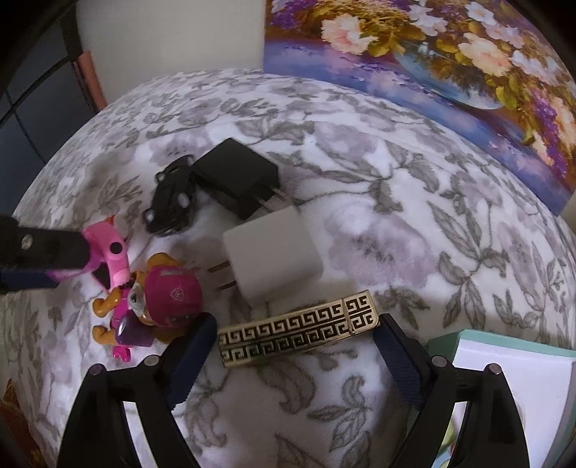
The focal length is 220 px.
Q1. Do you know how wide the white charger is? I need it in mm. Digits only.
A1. 42

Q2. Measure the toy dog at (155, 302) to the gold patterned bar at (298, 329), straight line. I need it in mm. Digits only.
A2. 68

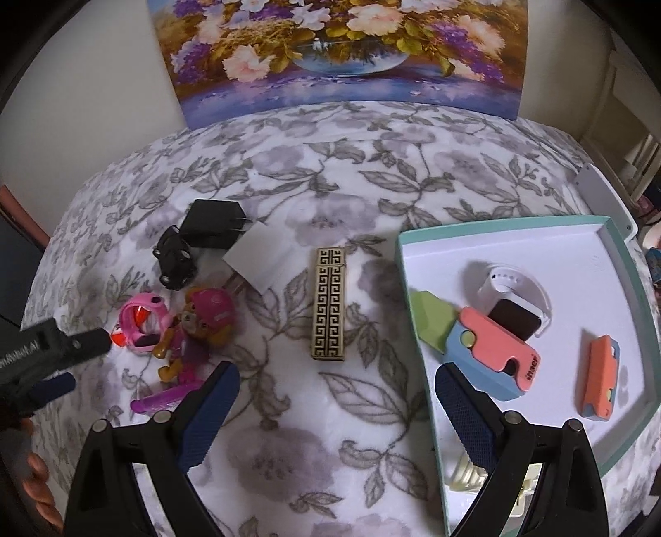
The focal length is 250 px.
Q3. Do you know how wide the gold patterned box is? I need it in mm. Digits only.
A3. 20

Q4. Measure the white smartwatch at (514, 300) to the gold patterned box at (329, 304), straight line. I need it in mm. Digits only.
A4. 122

